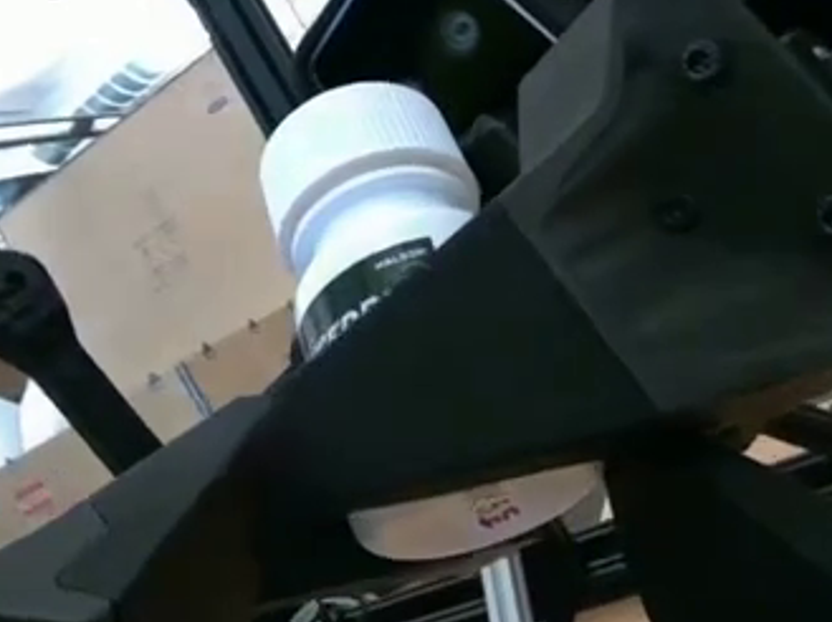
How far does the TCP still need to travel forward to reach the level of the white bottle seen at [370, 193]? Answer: ~27 mm
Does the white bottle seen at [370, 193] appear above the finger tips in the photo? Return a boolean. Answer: true
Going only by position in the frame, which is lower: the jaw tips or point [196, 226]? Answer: the jaw tips
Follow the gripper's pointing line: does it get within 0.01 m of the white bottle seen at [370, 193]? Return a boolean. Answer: false
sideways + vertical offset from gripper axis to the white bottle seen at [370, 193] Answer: left by 8 mm, then up by 25 mm
